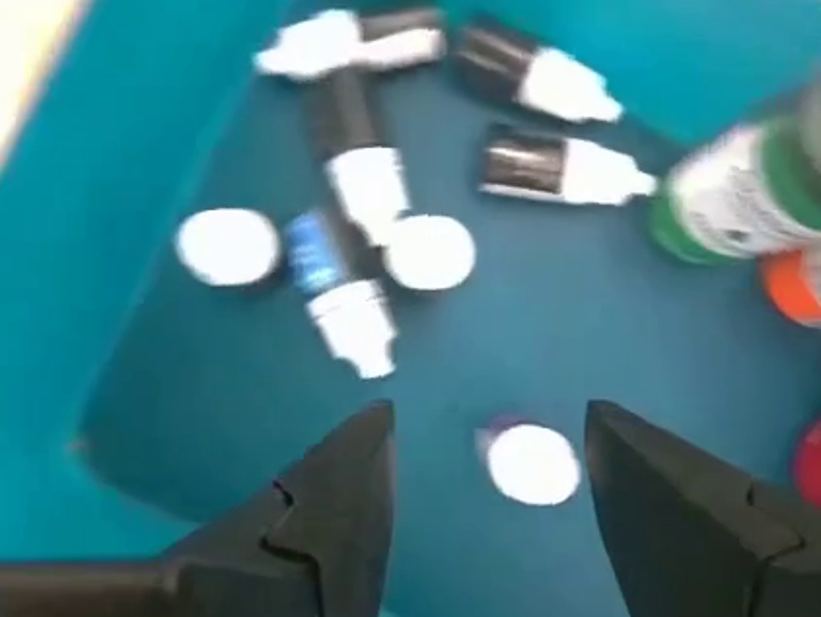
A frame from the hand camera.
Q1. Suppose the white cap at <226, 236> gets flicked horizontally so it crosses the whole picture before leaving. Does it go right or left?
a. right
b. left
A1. a

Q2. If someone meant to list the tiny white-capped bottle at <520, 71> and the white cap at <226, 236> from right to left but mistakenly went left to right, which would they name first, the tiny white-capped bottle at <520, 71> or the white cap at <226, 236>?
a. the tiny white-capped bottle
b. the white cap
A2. b

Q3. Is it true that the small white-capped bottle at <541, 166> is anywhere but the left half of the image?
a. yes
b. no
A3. a

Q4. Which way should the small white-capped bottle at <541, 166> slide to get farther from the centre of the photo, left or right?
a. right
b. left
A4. a

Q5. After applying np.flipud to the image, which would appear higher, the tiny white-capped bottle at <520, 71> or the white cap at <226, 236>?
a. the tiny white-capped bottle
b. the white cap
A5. b

